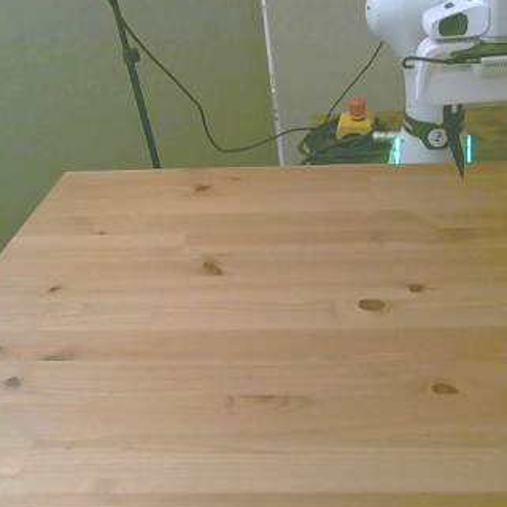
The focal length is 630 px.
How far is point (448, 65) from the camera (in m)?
0.71
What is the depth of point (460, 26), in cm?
67.5
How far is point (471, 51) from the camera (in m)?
0.70
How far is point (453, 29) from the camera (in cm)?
67.7
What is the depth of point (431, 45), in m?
0.69
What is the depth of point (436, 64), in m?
0.71
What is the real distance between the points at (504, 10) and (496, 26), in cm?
1.8
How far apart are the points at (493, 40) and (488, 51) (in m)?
0.01
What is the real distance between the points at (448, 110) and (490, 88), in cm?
5.3
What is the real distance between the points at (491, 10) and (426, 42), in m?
0.08
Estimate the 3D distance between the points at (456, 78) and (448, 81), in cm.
1.0
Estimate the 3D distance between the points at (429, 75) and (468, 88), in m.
0.05
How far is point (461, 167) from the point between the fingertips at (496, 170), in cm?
4.9
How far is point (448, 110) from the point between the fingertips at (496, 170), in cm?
10.7
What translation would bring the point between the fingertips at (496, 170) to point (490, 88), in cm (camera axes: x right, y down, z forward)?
-2.4, -9.0, -6.7
